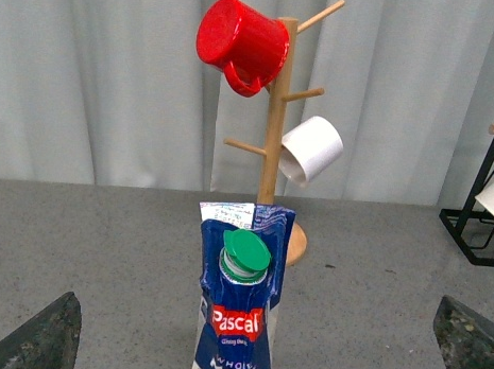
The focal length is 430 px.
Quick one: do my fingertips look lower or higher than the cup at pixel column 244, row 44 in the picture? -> Lower.
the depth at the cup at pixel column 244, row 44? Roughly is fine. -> About 40 cm.
